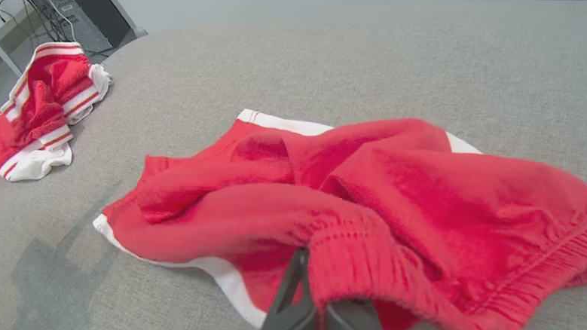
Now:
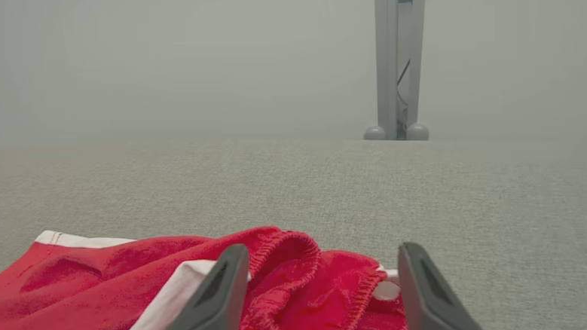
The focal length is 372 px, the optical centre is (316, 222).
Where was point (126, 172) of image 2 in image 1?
[297, 52]
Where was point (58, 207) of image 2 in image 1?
[242, 89]
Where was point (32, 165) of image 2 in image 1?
[205, 47]
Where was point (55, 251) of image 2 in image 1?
[253, 129]
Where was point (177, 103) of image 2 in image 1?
out of view
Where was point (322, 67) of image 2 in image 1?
out of view
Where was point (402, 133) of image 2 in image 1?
out of view
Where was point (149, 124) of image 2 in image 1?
out of view
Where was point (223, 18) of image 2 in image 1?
out of view
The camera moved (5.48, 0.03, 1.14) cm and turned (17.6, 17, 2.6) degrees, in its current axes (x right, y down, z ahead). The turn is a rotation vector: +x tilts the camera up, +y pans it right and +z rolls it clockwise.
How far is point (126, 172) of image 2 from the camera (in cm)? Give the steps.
Match in image 1: (297, 52)
Lens distortion: small
Corrected for the turn = (297, 52) rotated by (-17.6, -17, -2.6) degrees = (182, 175)
Parallax in x = 182 - 126 = 56 px
Pixels from centre = 182 - 316 = -134 px
Depth = (focal length × move right - pixels from centre × move ahead) / parallax = (372 × 5.48 - (-134) × 1.14) / 56 = (2038.56 - (-152.76)) / 56 = 2191.32 / 56 = 39.1 cm
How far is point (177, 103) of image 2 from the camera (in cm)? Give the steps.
Match in image 1: out of view, so can't triangulate
Estimated depth ≈ 72.7 cm
